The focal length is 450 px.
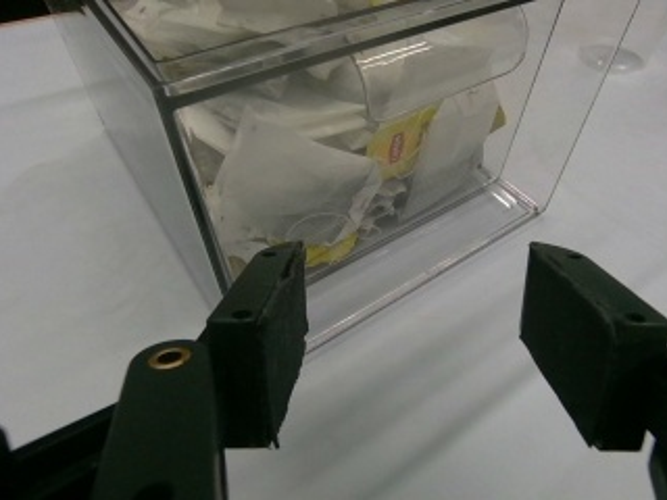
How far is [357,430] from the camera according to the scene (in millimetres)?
152

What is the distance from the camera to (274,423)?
2.79 inches

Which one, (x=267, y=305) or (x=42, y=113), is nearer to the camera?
(x=267, y=305)

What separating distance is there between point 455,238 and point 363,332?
2.58 inches

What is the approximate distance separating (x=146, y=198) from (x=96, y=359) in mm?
83

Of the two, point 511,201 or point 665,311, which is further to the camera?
point 511,201

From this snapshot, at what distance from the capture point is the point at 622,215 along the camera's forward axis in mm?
215

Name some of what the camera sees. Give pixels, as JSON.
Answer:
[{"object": "clear box", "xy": [347, 157]}]

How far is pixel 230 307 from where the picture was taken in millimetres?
74

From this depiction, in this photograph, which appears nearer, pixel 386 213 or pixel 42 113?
pixel 386 213

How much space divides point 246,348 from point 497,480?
0.113 meters

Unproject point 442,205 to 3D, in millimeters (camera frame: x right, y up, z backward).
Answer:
(53, 22, -215)

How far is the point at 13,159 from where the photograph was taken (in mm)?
247

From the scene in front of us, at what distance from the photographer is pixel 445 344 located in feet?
0.562

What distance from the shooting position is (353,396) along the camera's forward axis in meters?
0.159

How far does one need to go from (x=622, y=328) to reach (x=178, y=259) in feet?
0.578

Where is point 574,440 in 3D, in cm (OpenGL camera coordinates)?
(8.2, -6.5, -14.6)

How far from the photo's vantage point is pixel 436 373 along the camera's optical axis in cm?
16.4
